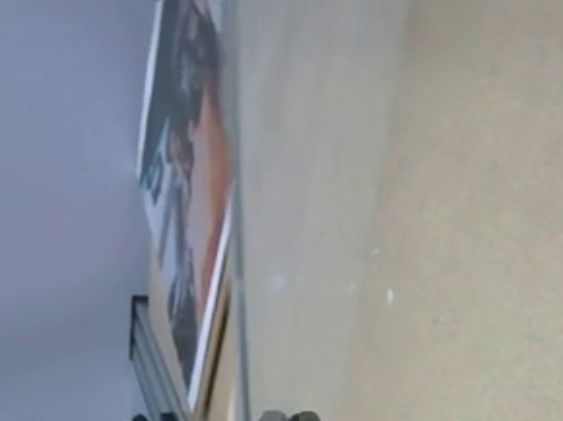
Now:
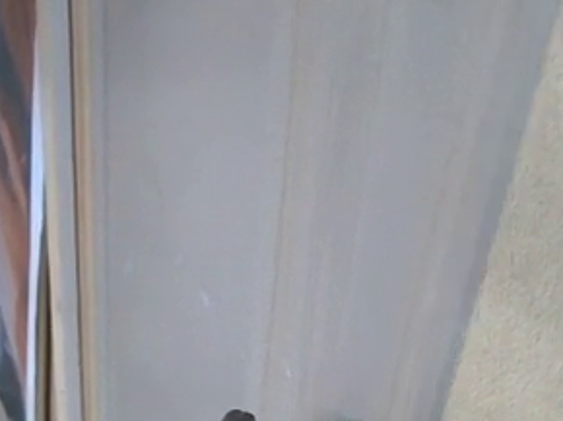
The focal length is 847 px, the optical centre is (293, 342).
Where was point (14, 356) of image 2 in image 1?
[197, 297]
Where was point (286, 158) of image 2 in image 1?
[493, 192]
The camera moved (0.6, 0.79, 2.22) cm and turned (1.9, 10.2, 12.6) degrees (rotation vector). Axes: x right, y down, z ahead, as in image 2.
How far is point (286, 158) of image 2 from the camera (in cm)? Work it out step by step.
In image 1: (493, 192)
Lens distortion: small
Corrected for the turn = (493, 192) rotated by (-1.9, -10.2, -12.6) degrees = (306, 201)
Parallax in y = 201 - 158 = 43 px
Pixels from centre = 201 - 342 = -141 px
Depth = (focal length · move down - pixels from centre · move ahead) / parallax = (847 · 0.79 - (-141) · 2.22) / 43 = (669.13 - (-313.02)) / 43 = 982.15 / 43 = 22.8 cm
